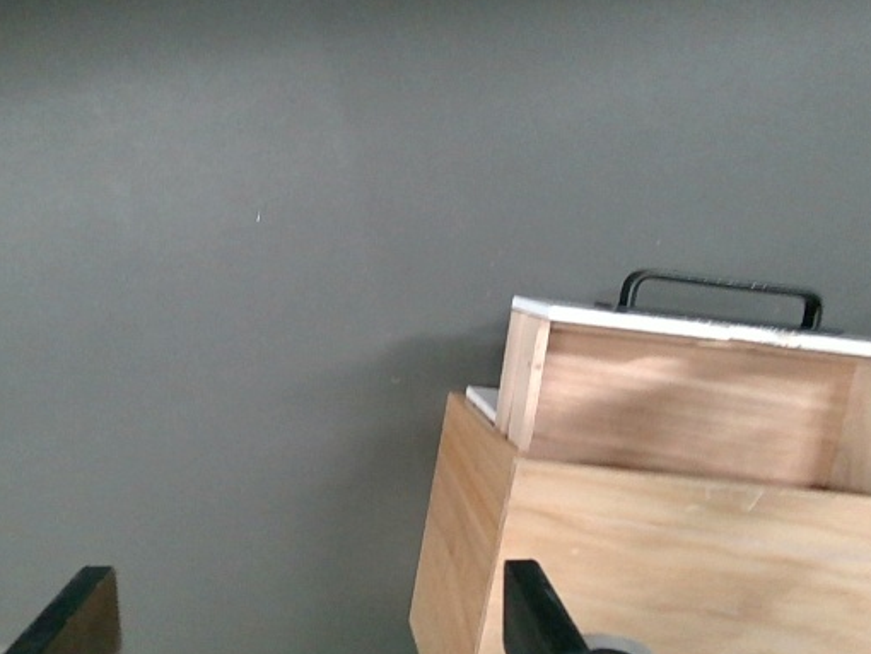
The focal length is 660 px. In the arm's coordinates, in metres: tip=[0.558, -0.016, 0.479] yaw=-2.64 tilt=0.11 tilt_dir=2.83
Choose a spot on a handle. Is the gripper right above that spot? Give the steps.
Handle: pixel (629, 292)
Going straight down, the gripper lands at: (307, 337)
Offset right in the image: about 0.252 m
Offset up in the image: about 0.046 m
Image right, in the arm's axes = (cos(yaw), sin(yaw)) = (cos(-2.64), sin(-2.64)) = (-0.877, -0.481)
Image up, in the arm's axes = (-sin(yaw), cos(yaw)) = (0.481, -0.877)
Move = offset right * image right + offset up * image up = 0.252 * (-0.877, -0.481) + 0.046 * (0.481, -0.877) = (-0.199, -0.162) m
New position = tip + move = (0.558, -0.016) + (-0.199, -0.162) = (0.359, -0.178) m
Length of the move = sqrt((-0.199)^2 + (-0.162)^2) = 0.257 m
Lined up (within 0.02 m)? 0.257 >= 0.02, so no
